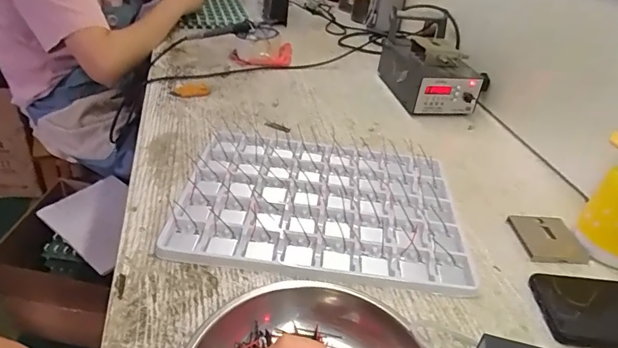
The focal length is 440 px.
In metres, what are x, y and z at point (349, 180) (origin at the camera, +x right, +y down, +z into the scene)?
(0.050, 0.008, 0.538)

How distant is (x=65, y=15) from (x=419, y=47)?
60.9cm

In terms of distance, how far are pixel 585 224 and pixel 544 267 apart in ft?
0.237

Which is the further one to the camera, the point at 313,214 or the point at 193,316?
the point at 313,214

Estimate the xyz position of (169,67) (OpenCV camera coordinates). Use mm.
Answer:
(-248, -189, 775)

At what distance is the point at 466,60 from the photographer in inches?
28.57

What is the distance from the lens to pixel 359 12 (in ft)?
3.708

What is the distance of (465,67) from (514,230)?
32.7cm

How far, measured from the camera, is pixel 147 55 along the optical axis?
0.814 meters

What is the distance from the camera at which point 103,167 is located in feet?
3.327

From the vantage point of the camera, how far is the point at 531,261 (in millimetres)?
462

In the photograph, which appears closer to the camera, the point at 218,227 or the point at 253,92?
the point at 218,227

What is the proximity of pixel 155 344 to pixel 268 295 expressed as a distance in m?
0.096

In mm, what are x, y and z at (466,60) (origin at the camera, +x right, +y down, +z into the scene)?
(262, -188, 728)

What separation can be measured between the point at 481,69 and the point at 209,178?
0.510 metres

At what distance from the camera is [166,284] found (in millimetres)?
396

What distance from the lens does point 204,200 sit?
48.6 cm

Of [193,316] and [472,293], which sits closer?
[193,316]

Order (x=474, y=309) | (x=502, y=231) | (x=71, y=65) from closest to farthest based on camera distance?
(x=474, y=309) < (x=502, y=231) < (x=71, y=65)

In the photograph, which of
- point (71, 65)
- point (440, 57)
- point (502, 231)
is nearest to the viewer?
point (502, 231)

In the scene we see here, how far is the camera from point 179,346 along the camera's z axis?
346 millimetres

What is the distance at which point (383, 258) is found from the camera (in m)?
0.444

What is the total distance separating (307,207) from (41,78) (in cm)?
73.4
